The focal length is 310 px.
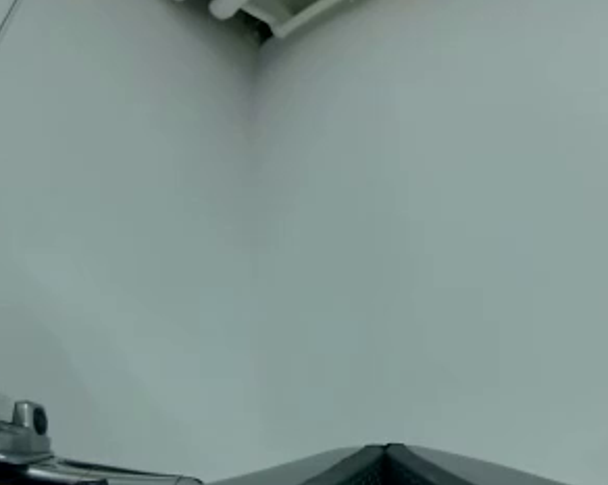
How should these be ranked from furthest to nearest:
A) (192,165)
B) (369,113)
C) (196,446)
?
(192,165)
(369,113)
(196,446)

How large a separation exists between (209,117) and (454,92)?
0.775 m

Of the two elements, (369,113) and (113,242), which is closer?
(113,242)

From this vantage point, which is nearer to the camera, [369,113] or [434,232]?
[434,232]

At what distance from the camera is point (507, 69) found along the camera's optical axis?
61.9 centimetres

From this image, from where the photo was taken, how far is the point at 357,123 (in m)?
0.872

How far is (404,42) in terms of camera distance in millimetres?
850

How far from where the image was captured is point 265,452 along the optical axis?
0.807m

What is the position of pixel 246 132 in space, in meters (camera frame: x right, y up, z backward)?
(-0.220, 0.408, -1.196)

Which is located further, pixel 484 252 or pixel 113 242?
pixel 113 242

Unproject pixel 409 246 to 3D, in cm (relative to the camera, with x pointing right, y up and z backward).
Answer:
(23.0, -0.6, -67.0)

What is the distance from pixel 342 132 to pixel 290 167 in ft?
0.651

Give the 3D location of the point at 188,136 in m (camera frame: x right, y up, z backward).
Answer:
(-0.362, 0.326, -0.988)

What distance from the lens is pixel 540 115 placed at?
0.541 metres

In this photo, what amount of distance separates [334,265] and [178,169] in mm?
532

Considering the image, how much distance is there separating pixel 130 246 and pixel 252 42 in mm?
1079

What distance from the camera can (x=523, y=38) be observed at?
1.998 ft

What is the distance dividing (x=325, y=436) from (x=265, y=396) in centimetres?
22.9

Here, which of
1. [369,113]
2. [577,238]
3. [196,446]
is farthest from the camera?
[369,113]

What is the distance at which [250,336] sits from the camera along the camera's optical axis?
944mm

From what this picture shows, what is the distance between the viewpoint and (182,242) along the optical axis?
2.876ft

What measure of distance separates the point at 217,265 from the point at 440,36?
2.996 ft

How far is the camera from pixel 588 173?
17.67 inches
